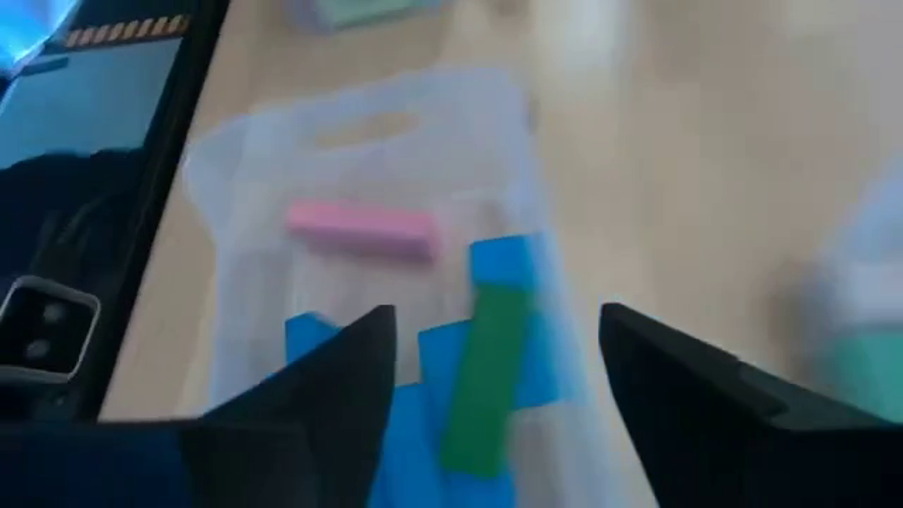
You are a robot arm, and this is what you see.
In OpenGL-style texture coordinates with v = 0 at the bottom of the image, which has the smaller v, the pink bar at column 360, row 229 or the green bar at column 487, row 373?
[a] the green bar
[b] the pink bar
a
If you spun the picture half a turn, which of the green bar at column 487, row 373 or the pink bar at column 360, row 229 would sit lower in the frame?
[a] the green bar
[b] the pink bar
b
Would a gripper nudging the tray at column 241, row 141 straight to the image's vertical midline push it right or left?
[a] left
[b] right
b
